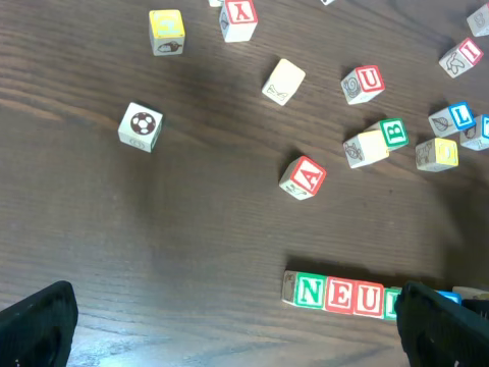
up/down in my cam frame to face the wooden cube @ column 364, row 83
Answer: Up
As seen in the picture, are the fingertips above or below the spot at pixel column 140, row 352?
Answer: Above
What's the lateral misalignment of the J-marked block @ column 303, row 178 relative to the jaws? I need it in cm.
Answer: Right: 6.7 centimetres
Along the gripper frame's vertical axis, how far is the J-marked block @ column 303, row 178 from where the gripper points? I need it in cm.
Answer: Down: 6.2 centimetres
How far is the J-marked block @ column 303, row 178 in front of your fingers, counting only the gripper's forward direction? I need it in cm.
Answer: Approx. 21.5 centimetres
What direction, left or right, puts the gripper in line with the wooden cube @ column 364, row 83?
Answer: Right
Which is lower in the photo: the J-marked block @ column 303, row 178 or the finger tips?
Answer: The finger tips
